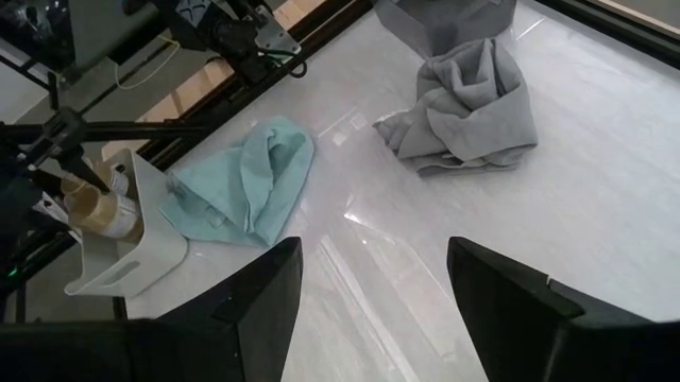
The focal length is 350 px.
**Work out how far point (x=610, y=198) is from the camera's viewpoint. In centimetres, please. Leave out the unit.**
32.9

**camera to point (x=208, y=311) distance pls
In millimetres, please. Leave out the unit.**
61

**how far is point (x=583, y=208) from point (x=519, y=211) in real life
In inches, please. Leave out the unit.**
2.3

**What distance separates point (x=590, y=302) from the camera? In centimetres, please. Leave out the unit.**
6.4

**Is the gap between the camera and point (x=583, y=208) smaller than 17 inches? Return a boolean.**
true

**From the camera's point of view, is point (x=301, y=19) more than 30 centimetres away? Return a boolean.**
true

